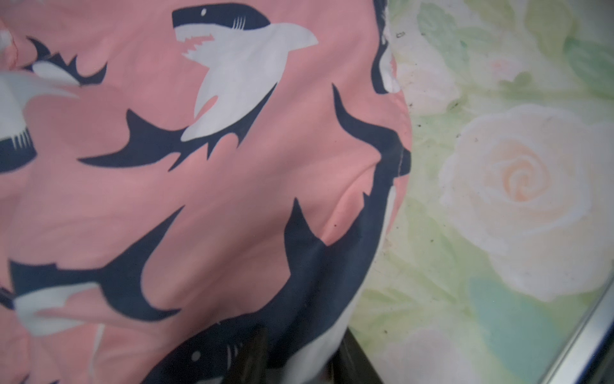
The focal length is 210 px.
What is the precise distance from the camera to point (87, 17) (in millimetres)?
155

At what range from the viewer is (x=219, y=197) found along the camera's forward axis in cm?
12.2

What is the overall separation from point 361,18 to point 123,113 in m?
0.163

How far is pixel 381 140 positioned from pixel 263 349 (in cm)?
10.4

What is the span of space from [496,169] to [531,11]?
0.103m

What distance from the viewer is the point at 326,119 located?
118 mm

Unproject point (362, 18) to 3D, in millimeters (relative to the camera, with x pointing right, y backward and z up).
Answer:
(37, -131, 104)

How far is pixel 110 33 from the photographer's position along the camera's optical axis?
15.5 centimetres

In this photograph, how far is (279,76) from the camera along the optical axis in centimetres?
13.1

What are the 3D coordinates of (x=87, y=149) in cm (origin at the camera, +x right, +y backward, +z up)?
(-13.4, -13.4, 3.1)

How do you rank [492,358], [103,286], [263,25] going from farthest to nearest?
1. [263,25]
2. [103,286]
3. [492,358]

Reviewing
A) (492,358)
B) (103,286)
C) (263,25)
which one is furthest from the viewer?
(263,25)

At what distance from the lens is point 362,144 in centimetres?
11.2

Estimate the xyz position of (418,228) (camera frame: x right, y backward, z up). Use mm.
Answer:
(58, -107, -13)

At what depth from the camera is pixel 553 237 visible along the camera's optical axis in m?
0.099

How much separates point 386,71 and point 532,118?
0.080m

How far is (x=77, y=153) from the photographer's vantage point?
0.436ft

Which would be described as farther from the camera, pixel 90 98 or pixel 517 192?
pixel 90 98

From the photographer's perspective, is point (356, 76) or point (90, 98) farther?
point (90, 98)

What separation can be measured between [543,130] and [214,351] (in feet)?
0.624

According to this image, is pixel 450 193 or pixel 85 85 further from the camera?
pixel 85 85

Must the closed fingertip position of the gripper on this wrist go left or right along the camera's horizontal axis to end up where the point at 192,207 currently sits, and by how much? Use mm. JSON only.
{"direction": "left", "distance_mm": 63}

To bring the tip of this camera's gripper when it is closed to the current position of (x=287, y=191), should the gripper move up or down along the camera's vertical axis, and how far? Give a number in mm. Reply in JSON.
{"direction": "up", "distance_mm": 55}

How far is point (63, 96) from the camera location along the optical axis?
144 millimetres

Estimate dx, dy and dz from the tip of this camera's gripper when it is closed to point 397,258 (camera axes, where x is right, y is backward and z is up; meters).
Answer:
(0.046, -0.009, 0.025)

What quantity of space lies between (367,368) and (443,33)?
17.7 cm

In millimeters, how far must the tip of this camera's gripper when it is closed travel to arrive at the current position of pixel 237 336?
28
